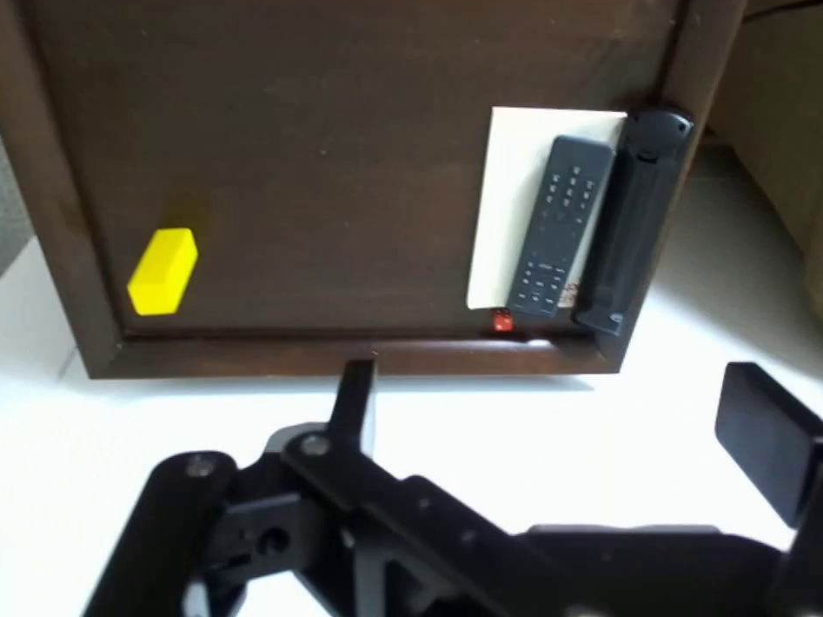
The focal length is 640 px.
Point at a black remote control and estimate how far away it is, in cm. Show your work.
Location: (563, 222)
Endpoints: (529, 220), (584, 237)
Apparent size = sqrt((584 - 529)^2 + (237 - 220)^2) = 58 px
Physical size ≈ 4.6 cm
Distance = focal length * physical size / apparent size = 640 * 4.6 / 58 = 50.8 cm
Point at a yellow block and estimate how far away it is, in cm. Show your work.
Location: (164, 271)
Endpoints: (145, 315), (179, 228)
Apparent size = sqrt((179 - 145)^2 + (315 - 228)^2) = 93 px
Physical size ≈ 7.7 cm
Distance = focal length * physical size / apparent size = 640 * 7.7 / 93 = 53.0 cm
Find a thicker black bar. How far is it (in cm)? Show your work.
Location: (640, 222)
Endpoints: (597, 331), (666, 111)
Apparent size = sqrt((666 - 597)^2 + (331 - 111)^2) = 231 px
Physical size ≈ 19.8 cm
Distance = focal length * physical size / apparent size = 640 * 19.8 / 231 = 54.9 cm
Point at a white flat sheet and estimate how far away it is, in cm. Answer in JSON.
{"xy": [503, 183], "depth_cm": 51.8}
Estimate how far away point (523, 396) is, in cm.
65.2
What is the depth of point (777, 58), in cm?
80.8
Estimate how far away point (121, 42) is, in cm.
43.6
